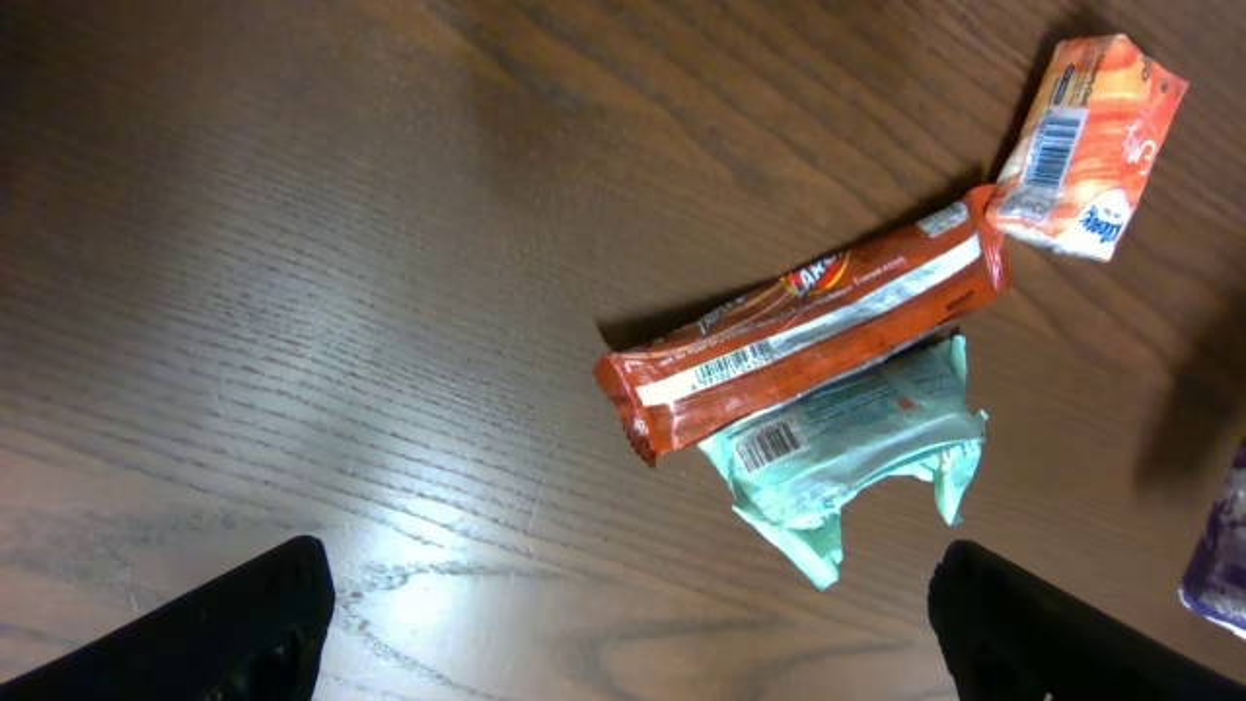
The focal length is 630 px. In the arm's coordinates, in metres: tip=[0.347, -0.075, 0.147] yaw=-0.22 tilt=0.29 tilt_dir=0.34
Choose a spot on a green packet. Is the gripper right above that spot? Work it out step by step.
Green packet: at (884, 425)
Going straight down, the gripper lands at: (523, 321)
Gap right in the picture ≈ 0.132 m
Gap up in the picture ≈ -0.038 m
Picture right, in the arm's axes = (cos(yaw), sin(yaw)) = (cos(-0.22), sin(-0.22)) = (0.976, -0.218)
Picture up, in the arm's axes = (-sin(yaw), cos(yaw)) = (0.218, 0.976)
Move = gap right × picture right + gap up × picture up = 0.132 × (0.976, -0.218) + (-0.038) × (0.218, 0.976) = (0.121, -0.066) m
Goal = tip + move = (0.347, -0.075) + (0.121, -0.066) = (0.468, -0.141) m
Distance to move = √(0.121² + (-0.066)²) = 0.138 m
Lined up (within 0.02 m)? 0.138 ≥ 0.02, so no
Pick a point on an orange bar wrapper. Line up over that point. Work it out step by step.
Orange bar wrapper: at (1075, 174)
Going straight down, the gripper lands at: (523, 321)
Gap right in the picture ≈ 0.199 m
Gap up in the picture ≈ 0.057 m
Picture right, in the arm's axes = (cos(yaw), sin(yaw)) = (cos(-0.22), sin(-0.22)) = (0.976, -0.218)
Picture up, in the arm's axes = (-sin(yaw), cos(yaw)) = (0.218, 0.976)
Move = gap right × picture right + gap up × picture up = 0.199 × (0.976, -0.218) + 0.057 × (0.218, 0.976) = (0.207, 0.012) m
Goal = tip + move = (0.347, -0.075) + (0.207, 0.012) = (0.554, -0.063) m
Distance to move = √(0.207² + 0.012²) = 0.207 m
Lined up before the move (within 0.02 m)? 0.207 ≥ 0.02, so no
